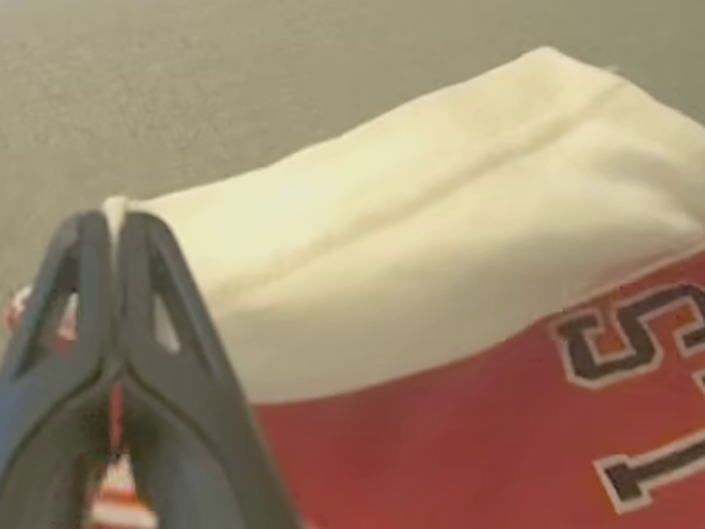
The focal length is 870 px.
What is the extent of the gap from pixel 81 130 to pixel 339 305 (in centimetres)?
16.2

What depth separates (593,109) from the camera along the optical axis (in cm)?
18.6

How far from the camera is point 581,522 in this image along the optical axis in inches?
9.06

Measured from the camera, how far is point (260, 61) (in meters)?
0.332

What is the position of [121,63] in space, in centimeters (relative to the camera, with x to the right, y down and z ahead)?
(-8.4, -7.5, 31.5)

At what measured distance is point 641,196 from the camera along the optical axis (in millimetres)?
182

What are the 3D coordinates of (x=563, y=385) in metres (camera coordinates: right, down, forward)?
(0.051, 0.030, 0.249)

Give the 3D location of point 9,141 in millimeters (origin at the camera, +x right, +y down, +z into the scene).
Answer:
(-110, -39, 269)

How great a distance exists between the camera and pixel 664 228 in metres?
0.182

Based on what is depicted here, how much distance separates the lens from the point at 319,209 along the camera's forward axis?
16.3cm

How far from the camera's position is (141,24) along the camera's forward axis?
0.343 metres

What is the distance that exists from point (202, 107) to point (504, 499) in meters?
0.159

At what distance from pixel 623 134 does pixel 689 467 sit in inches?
4.01

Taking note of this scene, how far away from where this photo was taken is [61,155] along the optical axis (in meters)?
0.269

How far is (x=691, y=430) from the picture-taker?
255 mm
